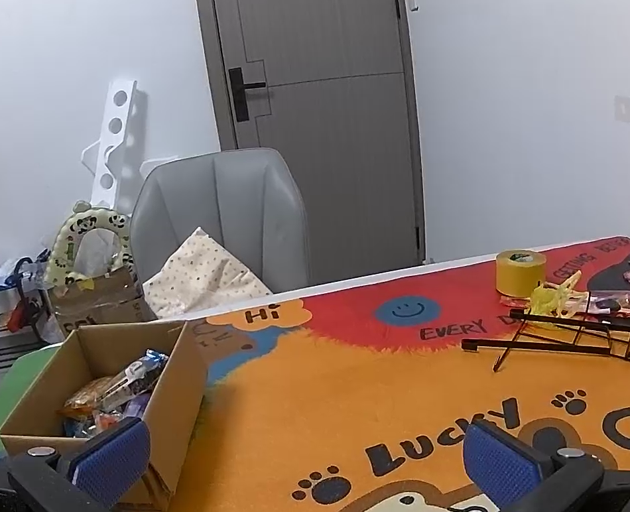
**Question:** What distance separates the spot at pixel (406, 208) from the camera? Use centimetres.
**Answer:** 234.3 centimetres

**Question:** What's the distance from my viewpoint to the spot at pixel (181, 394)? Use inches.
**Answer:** 18.8 inches

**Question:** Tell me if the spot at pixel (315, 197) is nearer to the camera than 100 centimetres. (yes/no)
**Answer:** No

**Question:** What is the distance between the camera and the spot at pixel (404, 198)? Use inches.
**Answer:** 91.5 inches

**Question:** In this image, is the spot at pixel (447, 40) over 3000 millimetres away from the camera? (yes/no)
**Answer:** No

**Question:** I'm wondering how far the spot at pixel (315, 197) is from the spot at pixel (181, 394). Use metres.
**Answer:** 1.824 metres

